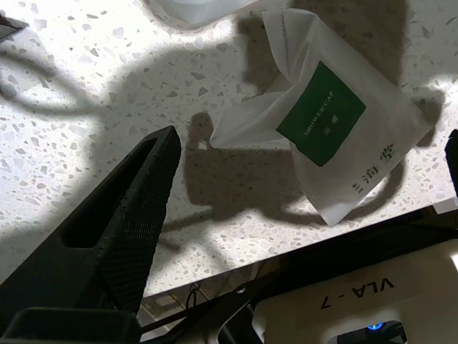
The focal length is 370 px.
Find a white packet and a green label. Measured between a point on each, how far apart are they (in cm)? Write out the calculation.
White packet: pixel (352, 125), depth ≈ 13.8 cm
Green label: pixel (320, 120), depth ≈ 12.8 cm
Offset in the image plane ≈ 1.3 cm
Depth offset = 13.8 - 12.8 = 1.0 cm
Distance = sqrt(offset in the image plane^2 + depth offset^2) = sqrt(1.3^2 + 1.0^2) = 1.6 cm
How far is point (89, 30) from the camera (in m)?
0.14
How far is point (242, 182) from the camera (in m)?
0.18
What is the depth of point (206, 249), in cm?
21.0
